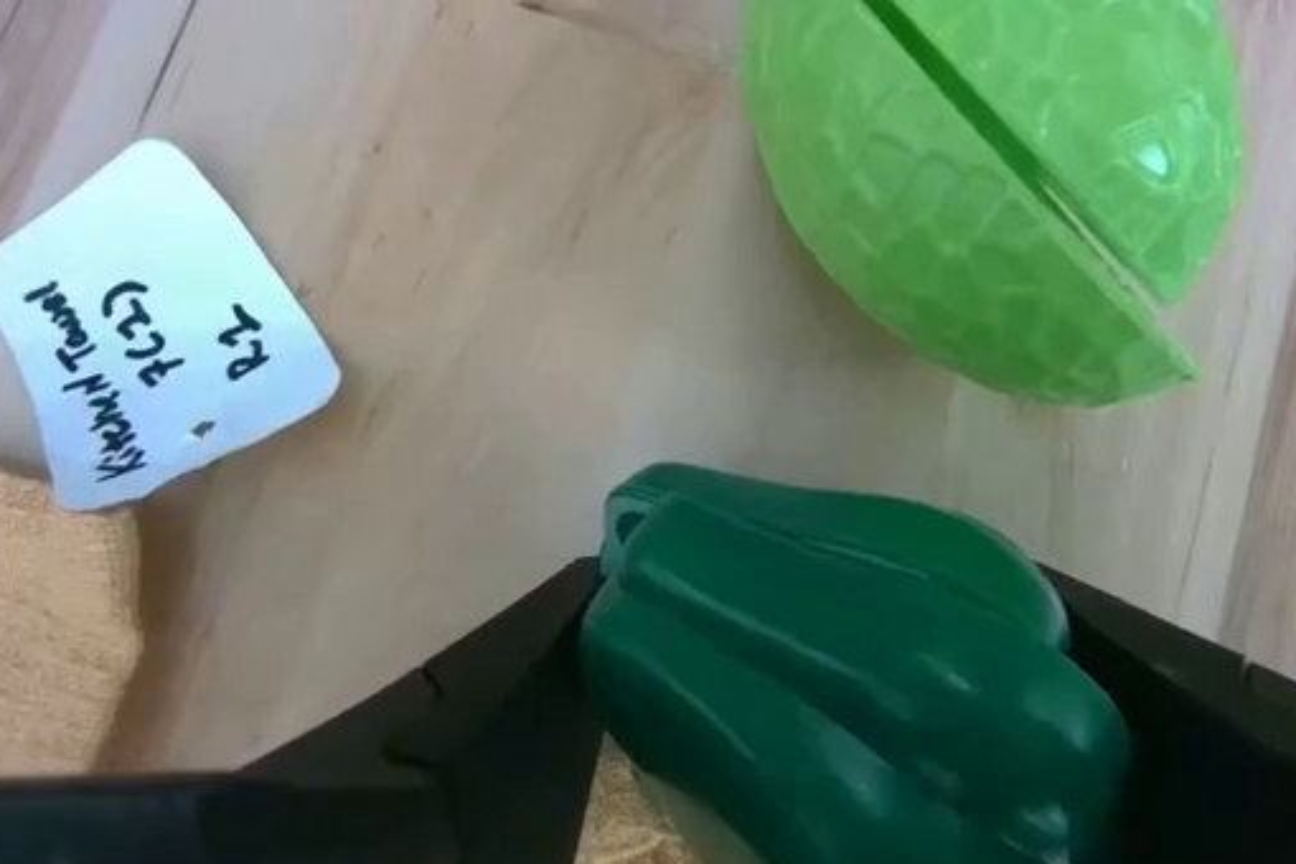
- What distance is there between the bright green rounded toy near (997, 179) and the dark green ridged pepper near (832, 674) in m? Roughly is fine.
- 0.05 metres
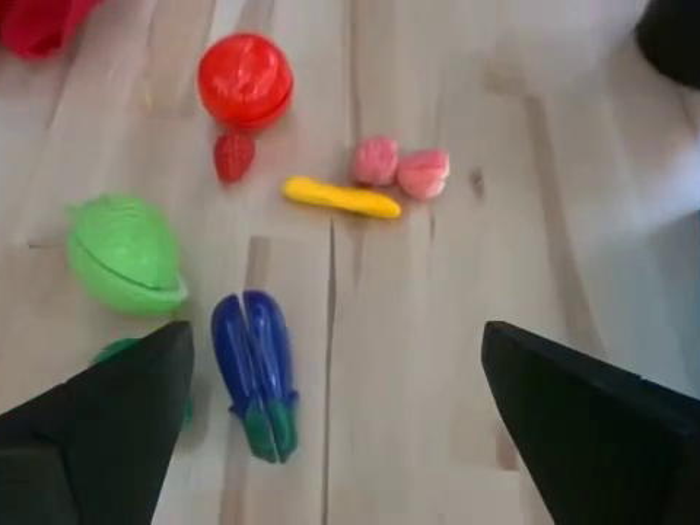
- What distance is there between the yellow stick near (340, 196) and the red ball near (244, 78) in m? Roughly is fine.
- 0.08 metres
